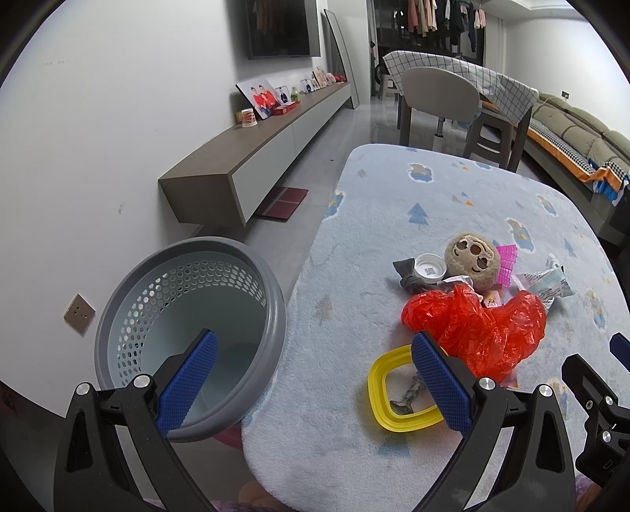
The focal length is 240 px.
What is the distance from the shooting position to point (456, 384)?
0.067 meters

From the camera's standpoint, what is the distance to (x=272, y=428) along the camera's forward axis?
17.0 centimetres

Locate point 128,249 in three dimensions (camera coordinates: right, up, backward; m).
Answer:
(-0.605, 0.047, -0.611)

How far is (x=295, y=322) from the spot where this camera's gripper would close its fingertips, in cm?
11.6

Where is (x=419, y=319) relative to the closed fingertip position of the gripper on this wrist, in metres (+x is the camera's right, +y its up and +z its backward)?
(0.091, -0.015, -0.065)

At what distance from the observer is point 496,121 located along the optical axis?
3.323ft

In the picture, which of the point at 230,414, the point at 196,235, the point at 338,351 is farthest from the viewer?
the point at 196,235

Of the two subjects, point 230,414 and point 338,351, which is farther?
point 338,351

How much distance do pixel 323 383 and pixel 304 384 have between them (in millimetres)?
17

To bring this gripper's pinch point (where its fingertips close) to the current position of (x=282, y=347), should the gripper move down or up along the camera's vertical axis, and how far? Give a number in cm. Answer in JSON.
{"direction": "down", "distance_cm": 4.6}

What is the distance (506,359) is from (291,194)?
117.8cm

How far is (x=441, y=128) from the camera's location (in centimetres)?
98.9

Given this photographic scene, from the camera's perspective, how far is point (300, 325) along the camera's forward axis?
0.239 meters

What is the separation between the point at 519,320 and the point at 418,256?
0.171 meters

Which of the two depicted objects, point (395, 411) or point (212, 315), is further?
point (212, 315)

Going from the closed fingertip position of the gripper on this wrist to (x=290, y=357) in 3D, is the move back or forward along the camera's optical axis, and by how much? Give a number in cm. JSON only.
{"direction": "forward", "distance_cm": 8.5}

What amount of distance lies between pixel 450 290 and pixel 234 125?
47.08 inches

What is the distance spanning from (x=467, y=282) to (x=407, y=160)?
0.365 metres

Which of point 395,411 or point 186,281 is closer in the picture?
point 395,411

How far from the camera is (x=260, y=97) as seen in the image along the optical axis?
1.012 metres

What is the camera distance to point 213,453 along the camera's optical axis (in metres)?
0.450

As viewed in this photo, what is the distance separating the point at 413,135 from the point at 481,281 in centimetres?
228.8

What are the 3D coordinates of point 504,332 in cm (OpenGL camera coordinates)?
(13.8, -5.0, -13.1)

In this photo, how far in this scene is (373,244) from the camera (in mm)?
309

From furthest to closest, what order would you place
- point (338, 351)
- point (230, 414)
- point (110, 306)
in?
1. point (110, 306)
2. point (338, 351)
3. point (230, 414)

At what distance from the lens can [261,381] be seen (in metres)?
0.188

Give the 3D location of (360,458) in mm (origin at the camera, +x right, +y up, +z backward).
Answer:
(37, -159, -148)
